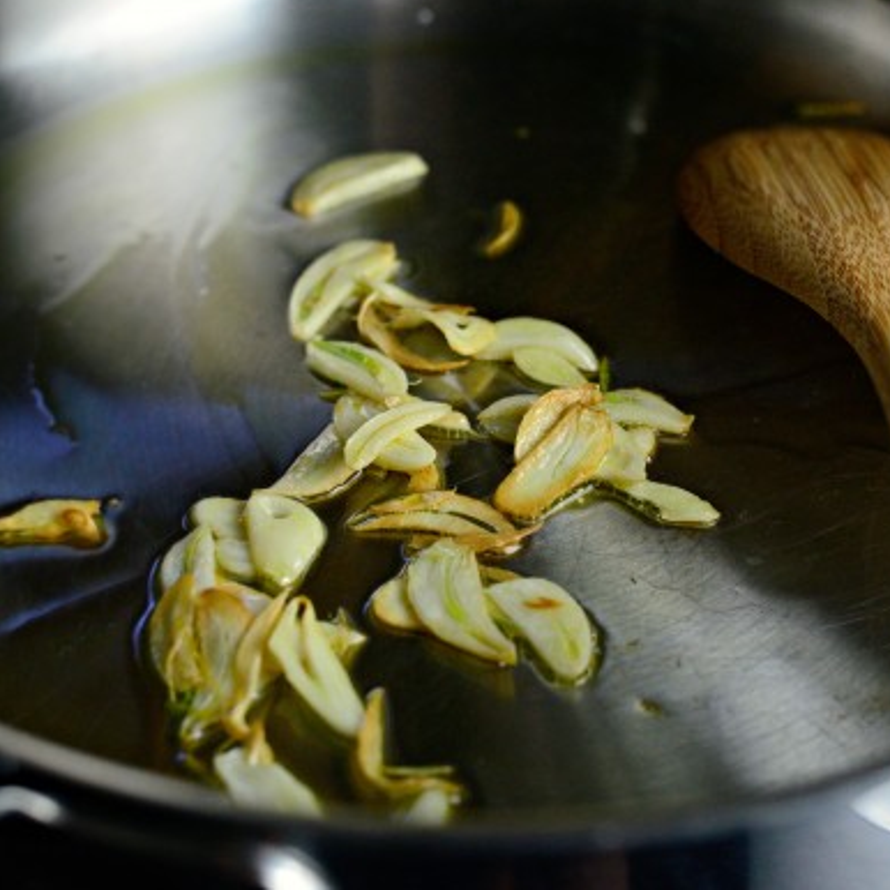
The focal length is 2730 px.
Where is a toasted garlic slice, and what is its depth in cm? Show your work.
Position in the image: (441, 522)
Endpoints: (356, 513), (536, 531)
Size in pixels = √((536 - 356)² + (531 - 513)²) = 181 px
Real size ≈ 2.6 cm
Distance from the camera = focal length · real size / size in pixels = 2730 · 2.6 / 181 = 39.2 cm
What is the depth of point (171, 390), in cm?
42.1
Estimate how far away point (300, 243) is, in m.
0.451
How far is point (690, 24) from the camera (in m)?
0.507
